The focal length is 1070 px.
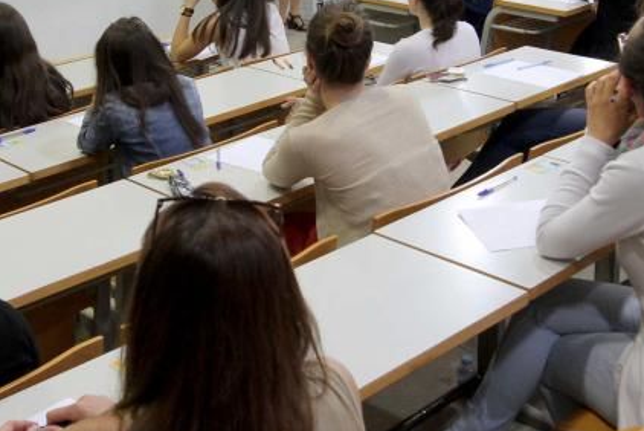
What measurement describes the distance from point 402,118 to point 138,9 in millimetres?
4570

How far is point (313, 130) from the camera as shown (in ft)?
10.2

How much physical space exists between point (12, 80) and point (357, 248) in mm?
1895

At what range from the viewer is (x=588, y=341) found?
2615 millimetres

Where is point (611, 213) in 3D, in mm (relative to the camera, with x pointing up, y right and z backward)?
(6, 663, -2430)

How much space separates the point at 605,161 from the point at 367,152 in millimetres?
739

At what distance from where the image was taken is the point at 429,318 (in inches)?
96.2

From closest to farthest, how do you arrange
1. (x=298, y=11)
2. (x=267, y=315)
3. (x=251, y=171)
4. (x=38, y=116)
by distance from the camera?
(x=267, y=315)
(x=251, y=171)
(x=38, y=116)
(x=298, y=11)

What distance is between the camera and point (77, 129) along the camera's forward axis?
4.08 m

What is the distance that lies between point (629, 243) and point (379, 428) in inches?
46.2

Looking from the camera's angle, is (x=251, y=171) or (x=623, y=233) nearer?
(x=623, y=233)

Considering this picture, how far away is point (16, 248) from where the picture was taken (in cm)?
301

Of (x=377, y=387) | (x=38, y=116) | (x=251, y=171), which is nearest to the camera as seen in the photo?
(x=377, y=387)

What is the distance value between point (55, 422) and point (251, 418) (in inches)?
22.4

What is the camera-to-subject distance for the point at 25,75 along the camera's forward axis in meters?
4.10

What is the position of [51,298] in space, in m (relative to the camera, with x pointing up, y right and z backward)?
(-0.22, -0.71, -2.89)

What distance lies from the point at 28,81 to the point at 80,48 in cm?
319

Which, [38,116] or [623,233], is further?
[38,116]

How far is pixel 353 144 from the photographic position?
10.2ft

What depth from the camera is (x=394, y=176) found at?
318cm

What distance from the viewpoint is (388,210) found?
3.16 m

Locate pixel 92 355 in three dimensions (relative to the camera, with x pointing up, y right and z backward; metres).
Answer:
(-0.30, -0.50, -2.42)

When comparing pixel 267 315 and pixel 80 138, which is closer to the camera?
pixel 267 315
